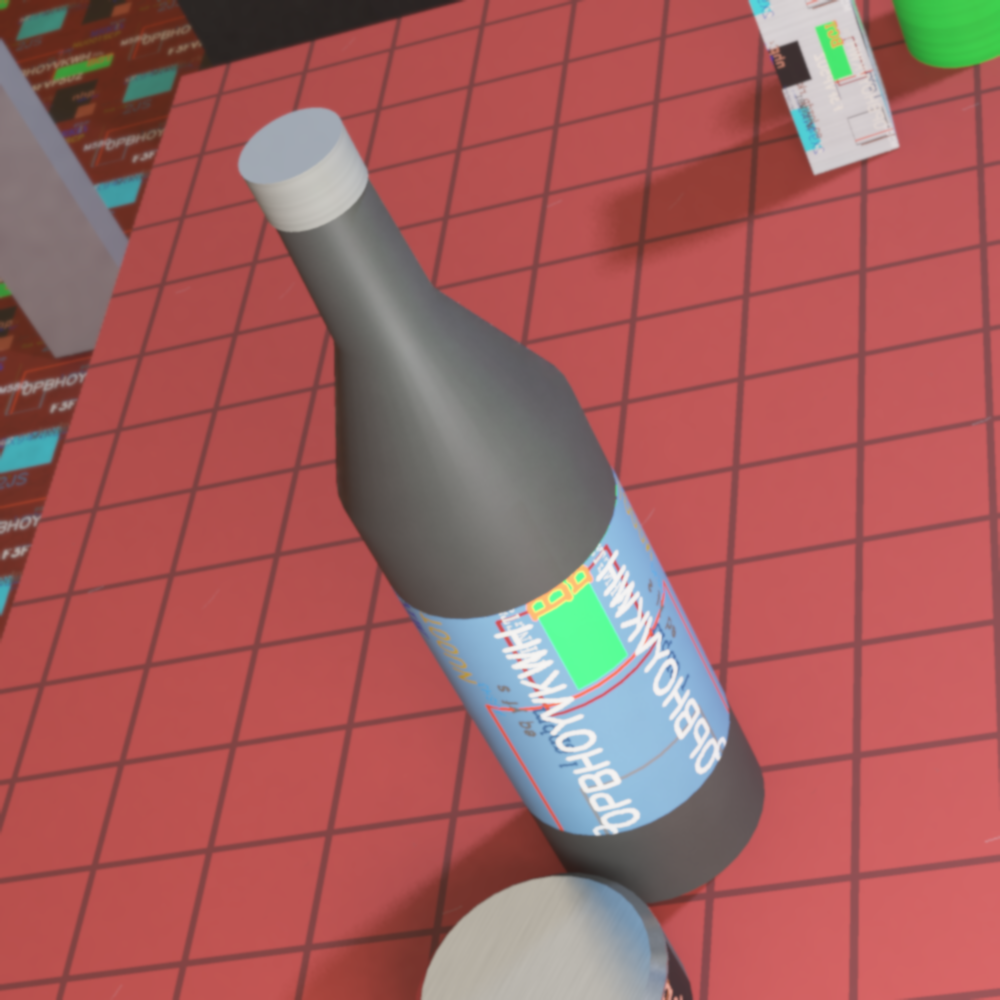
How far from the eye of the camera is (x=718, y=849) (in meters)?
0.817

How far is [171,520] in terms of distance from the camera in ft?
3.474

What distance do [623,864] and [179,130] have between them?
59.4 cm

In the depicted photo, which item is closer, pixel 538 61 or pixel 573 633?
pixel 573 633

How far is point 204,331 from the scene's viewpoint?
3.756 feet

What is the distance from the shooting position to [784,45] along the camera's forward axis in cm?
100.9

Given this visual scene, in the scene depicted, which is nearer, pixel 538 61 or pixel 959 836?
pixel 959 836

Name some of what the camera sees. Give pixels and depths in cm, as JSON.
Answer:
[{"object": "bottle", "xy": [511, 543], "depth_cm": 70.9}]

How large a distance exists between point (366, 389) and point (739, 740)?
20.6 cm

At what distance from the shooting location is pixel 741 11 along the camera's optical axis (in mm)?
1159

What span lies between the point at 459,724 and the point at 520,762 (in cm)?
13.2

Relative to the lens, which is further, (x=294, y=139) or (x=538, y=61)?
(x=538, y=61)

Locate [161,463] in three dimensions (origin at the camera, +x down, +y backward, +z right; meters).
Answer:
(-0.016, -1.089, -0.149)

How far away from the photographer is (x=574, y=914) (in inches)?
31.04

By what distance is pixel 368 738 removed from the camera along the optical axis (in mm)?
926

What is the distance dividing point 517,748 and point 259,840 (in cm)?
17.1

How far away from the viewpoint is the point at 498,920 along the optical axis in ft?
2.619

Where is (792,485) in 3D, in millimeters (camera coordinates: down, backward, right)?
(-5, -933, 110)
